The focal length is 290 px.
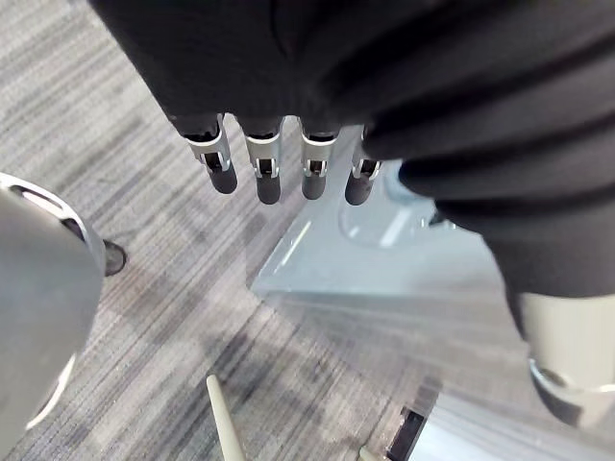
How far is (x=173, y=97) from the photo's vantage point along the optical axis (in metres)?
0.077

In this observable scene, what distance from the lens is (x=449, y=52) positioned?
43 millimetres

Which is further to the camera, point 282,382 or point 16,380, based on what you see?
point 282,382

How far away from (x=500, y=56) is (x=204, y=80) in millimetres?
60

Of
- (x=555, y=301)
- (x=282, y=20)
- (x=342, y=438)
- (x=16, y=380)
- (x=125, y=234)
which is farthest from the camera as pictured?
(x=342, y=438)

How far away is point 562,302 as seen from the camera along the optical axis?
0.077 meters

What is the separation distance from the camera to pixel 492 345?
7.72 inches

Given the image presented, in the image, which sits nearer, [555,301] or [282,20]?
[282,20]

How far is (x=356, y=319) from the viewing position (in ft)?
1.170

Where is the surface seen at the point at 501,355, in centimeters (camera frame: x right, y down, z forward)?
(12.9, 8.1, 20.2)

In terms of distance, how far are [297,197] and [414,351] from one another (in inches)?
16.67

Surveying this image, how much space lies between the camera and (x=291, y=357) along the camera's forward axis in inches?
24.09

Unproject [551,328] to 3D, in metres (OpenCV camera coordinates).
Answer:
(0.072, 0.027, 0.088)

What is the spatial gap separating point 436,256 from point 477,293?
0.043 m

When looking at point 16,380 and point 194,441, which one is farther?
point 194,441

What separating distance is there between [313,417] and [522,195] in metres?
0.689

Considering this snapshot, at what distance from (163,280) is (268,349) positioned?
24.2cm

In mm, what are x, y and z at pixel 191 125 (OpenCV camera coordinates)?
(-43, -40, 102)

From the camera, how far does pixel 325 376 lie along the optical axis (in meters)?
0.640

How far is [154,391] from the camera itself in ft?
1.679

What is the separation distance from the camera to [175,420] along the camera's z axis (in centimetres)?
52.0

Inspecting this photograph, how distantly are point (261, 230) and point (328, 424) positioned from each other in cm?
44.7

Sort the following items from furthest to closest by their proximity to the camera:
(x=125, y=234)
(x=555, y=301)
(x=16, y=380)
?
(x=125, y=234) > (x=16, y=380) > (x=555, y=301)
